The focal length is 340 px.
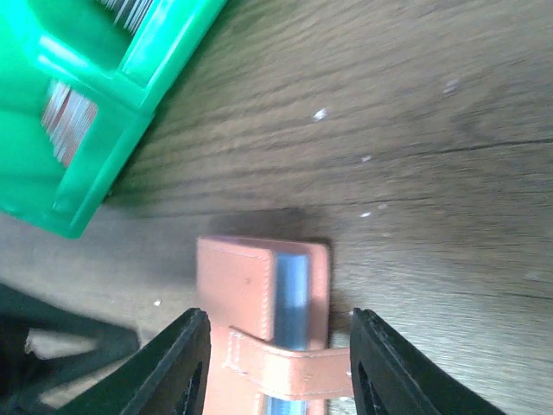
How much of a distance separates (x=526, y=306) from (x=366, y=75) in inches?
4.83

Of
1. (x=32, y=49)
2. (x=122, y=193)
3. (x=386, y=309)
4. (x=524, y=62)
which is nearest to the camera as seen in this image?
(x=524, y=62)

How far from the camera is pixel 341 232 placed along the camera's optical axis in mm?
173

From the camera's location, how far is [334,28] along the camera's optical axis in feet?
0.58

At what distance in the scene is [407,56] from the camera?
0.513 ft

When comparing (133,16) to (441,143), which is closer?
(441,143)

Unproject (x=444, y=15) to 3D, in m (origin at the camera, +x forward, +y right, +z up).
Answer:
(0.148, 0.075, 0.085)

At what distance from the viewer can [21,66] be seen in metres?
0.30

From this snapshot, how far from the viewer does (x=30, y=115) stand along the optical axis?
0.30m

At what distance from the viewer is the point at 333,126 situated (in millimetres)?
176

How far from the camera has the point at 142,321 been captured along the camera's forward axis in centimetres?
25.6

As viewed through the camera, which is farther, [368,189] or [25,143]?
[25,143]

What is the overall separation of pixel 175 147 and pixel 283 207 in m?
0.10

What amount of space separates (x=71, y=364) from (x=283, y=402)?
0.11m

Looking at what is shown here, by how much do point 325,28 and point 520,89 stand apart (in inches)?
3.83

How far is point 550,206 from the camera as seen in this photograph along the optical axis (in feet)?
0.42

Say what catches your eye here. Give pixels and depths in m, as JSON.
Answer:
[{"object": "strap", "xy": [285, 370], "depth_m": 0.142}, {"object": "blue strip", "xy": [290, 298], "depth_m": 0.164}]

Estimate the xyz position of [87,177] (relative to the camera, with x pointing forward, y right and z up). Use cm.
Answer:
(23.0, -12.9, 2.0)
